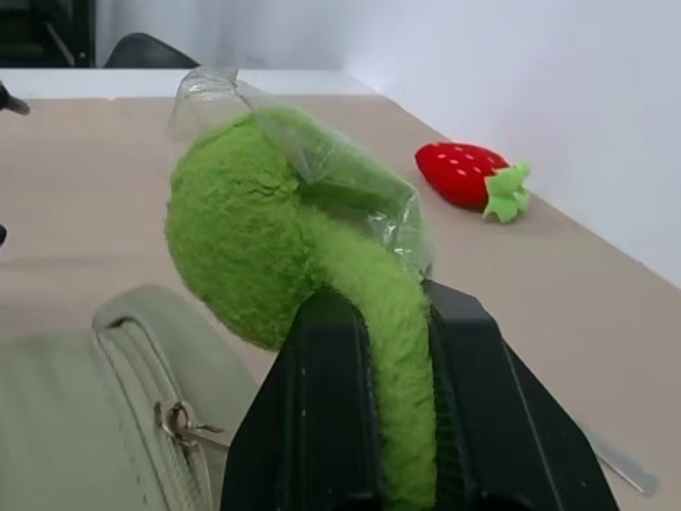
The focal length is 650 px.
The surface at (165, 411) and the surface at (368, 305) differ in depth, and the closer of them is the surface at (368, 305).
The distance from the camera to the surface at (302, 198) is 96 millimetres.
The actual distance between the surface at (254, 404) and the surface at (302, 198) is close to 35 millimetres.
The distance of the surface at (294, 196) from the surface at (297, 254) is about 8 millimetres.
